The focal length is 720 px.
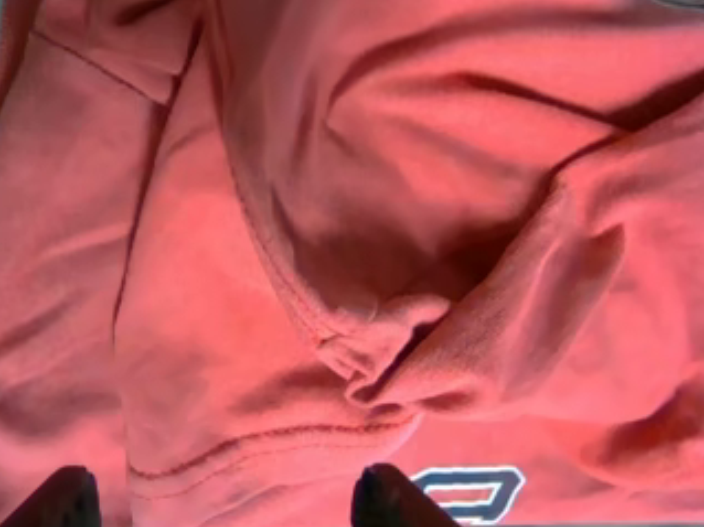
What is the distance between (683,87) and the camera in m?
0.19

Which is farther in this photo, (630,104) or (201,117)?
(630,104)

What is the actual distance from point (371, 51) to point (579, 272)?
0.08 metres

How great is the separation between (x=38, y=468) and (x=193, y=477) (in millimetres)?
39

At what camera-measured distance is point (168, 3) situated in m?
0.15

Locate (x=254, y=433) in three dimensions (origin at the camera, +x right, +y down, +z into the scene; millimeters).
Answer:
(-25, 43, 181)

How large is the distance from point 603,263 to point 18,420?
0.15m

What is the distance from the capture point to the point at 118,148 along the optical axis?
15.3 centimetres

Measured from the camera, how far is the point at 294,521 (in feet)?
0.66

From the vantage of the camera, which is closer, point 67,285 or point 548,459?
point 67,285

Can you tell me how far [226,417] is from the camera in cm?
17.8

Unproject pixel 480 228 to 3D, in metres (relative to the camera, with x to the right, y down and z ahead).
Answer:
(0.030, -0.009, 0.180)

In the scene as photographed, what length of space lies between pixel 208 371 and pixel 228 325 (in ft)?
0.04

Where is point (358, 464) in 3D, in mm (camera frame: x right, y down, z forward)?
(1, 54, 196)

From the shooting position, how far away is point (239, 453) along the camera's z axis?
0.18 metres

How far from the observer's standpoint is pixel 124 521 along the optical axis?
0.598 feet

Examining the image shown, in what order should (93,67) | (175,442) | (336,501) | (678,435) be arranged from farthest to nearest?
(678,435) > (336,501) > (175,442) > (93,67)

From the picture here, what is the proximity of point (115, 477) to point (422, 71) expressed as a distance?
123 mm

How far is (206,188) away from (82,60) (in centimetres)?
3.9

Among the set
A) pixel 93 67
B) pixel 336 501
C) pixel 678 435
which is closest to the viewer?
pixel 93 67

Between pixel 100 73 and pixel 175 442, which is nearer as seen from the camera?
pixel 100 73

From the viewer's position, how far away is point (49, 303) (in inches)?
6.15

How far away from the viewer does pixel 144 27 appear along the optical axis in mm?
148
